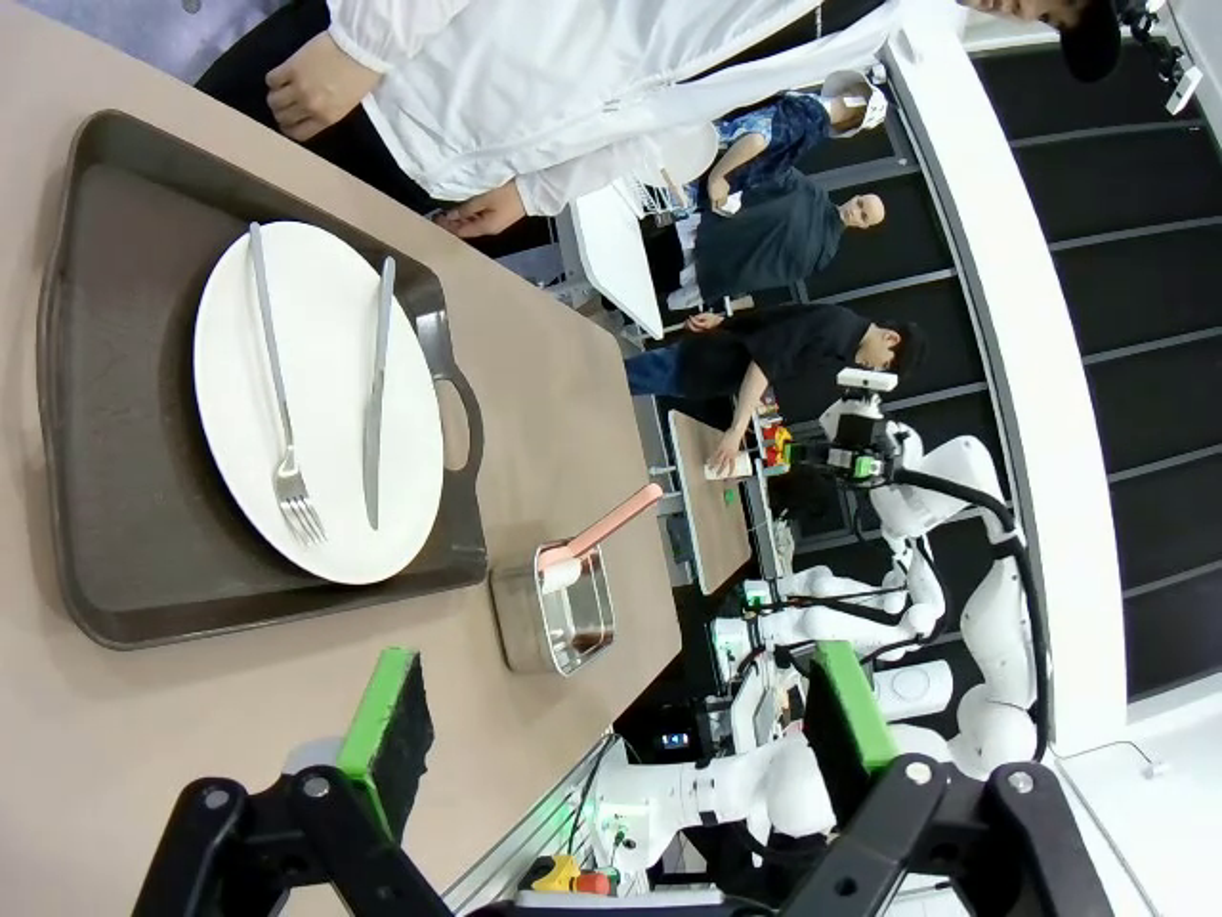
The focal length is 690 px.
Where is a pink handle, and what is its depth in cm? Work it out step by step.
Position in the image: (652, 491)
Endpoints: (570, 551), (659, 488)
Apparent size = √((659 - 570)² + (551 - 488)²) = 109 px
True size ≈ 10.6 cm
Distance = focal length × true size / apparent size = 690 × 10.6 / 109 = 67.1 cm
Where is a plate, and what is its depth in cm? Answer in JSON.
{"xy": [319, 281], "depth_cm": 45.8}
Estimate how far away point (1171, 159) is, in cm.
258.7
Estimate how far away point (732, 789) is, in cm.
100.1
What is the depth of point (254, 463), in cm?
37.3
